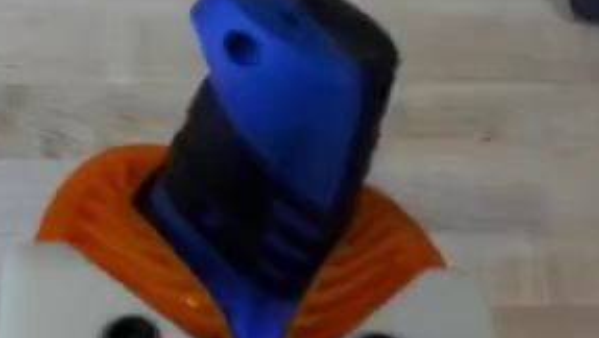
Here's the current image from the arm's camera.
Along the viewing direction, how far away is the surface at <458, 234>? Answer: 483 mm
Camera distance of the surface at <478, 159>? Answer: 490 mm
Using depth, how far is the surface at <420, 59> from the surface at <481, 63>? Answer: 40 mm
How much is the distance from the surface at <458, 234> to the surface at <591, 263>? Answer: 87 mm
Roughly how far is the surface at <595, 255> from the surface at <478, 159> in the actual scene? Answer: 94 mm
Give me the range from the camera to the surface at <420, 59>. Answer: 492 mm
